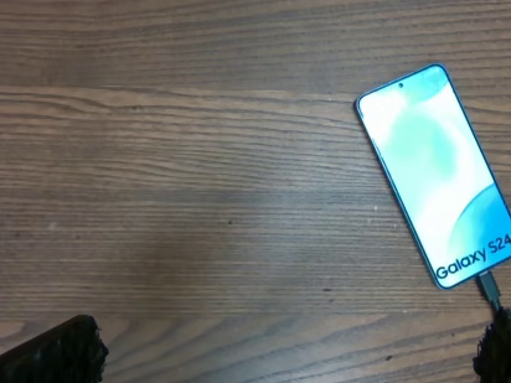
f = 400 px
[INFO] fingertip advance needed to reach the phone seen at 439,177 (inches): 8.0
[INFO] the phone seen at 439,177 left/right of gripper: right
